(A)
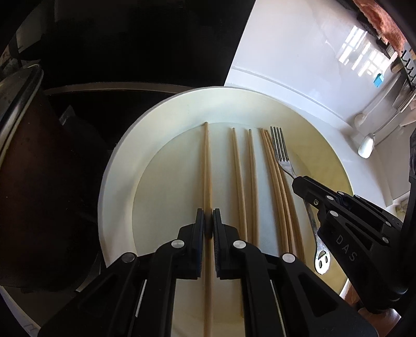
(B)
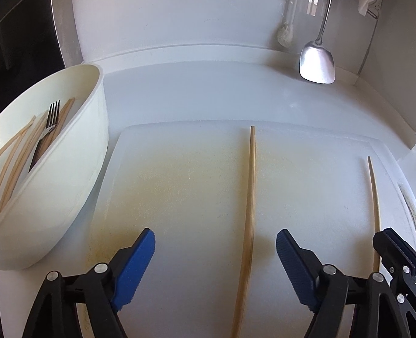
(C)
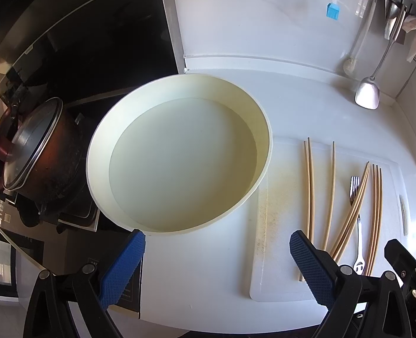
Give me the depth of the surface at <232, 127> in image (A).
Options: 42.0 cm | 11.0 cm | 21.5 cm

21.5 cm

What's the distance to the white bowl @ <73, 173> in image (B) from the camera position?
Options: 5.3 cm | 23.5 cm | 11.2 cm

11.2 cm

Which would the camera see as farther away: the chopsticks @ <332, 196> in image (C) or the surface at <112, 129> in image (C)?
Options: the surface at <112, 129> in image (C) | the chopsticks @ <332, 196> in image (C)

the surface at <112, 129> in image (C)

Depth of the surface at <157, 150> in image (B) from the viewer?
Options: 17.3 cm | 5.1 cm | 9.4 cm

17.3 cm

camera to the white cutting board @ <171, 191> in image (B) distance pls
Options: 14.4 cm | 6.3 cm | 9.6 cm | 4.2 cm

14.4 cm

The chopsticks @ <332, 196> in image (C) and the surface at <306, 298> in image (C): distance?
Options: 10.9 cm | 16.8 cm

16.8 cm

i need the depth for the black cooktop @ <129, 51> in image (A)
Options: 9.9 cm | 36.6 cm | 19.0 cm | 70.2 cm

19.0 cm

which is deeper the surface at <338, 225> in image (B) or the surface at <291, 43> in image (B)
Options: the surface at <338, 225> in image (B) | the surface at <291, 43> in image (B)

the surface at <291, 43> in image (B)

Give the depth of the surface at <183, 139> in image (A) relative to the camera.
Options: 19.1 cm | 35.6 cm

19.1 cm

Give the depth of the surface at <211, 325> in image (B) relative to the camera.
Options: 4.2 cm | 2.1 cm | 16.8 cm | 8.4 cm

8.4 cm

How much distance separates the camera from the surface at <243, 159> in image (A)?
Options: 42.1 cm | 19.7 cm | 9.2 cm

19.7 cm

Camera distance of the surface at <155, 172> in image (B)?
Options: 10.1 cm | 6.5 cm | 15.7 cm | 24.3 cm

15.7 cm

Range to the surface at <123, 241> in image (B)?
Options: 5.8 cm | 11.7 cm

11.7 cm

